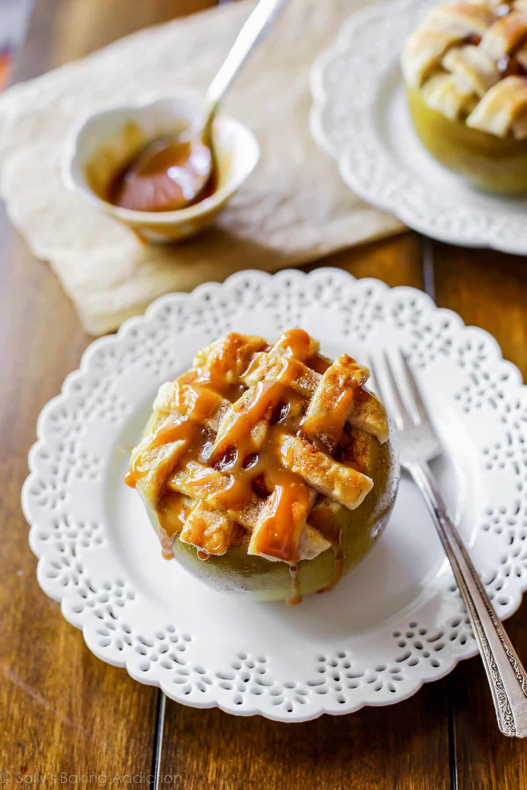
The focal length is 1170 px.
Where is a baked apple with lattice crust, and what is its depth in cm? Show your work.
Position in the image: (268, 467)
Edges: (254, 336), (282, 597)
Size in the image = √((282 − 254)² + (597 − 336)²) = 262 px
Real size ≈ 8.1 cm
Depth = focal length × real size ÷ size in the image = 1170 × 8.1 ÷ 262 = 36.2 cm
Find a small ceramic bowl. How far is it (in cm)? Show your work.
Position in the image: (129, 138)
Edges: (63, 156), (253, 168)
Size in the image = √((253 − 63)² + (168 − 156)²) = 190 px
Real size ≈ 8.0 cm
Depth = focal length × real size ÷ size in the image = 1170 × 8.0 ÷ 190 = 49.3 cm
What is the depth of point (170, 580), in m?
0.389
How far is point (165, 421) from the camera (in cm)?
37.2
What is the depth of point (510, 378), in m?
0.416
